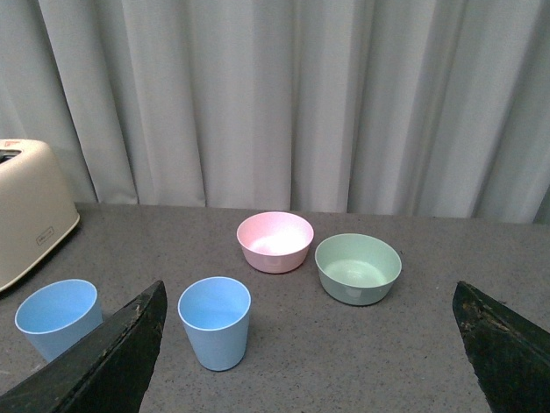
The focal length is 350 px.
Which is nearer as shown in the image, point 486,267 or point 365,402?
point 365,402

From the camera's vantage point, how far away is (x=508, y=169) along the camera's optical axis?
0.654 meters

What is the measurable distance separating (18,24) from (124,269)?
1.333 ft

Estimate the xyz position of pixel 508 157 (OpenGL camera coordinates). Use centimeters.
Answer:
(43.3, 9.1, -64.4)

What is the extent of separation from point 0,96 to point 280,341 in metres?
0.619

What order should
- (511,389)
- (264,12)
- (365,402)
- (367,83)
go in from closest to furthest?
(511,389)
(365,402)
(264,12)
(367,83)

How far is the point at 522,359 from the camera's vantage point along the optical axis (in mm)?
74

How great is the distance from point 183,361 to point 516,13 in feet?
2.147

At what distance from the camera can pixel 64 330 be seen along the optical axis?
332 millimetres

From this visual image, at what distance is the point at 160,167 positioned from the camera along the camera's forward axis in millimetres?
656

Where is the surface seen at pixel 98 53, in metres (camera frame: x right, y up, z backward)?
(-0.284, 0.246, -0.560)

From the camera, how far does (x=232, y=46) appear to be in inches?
21.47

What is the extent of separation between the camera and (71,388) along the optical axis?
0.061 meters

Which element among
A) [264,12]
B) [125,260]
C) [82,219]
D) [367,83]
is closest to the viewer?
[264,12]

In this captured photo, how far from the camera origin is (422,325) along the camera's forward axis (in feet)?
1.436

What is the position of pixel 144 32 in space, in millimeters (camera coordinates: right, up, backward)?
(-196, 260, -522)

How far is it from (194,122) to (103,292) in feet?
1.043

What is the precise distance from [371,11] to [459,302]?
56.2cm

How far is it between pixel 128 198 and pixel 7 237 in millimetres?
253

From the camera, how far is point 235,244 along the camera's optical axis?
59.2 cm

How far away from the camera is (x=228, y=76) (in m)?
0.573

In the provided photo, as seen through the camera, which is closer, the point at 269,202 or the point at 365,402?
the point at 365,402
